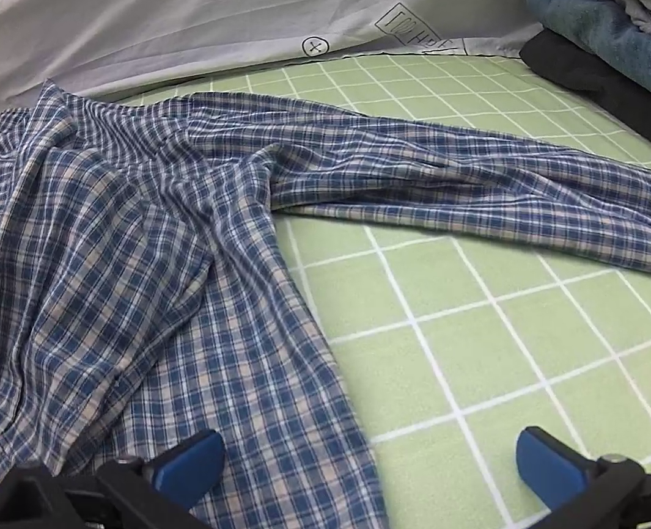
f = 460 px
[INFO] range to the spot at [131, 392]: 16.5 centimetres.
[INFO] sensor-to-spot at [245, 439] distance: 14.8 centimetres.
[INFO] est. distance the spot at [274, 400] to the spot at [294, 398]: 0.8 centimetres.
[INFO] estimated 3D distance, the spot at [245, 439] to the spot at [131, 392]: 5.3 centimetres.
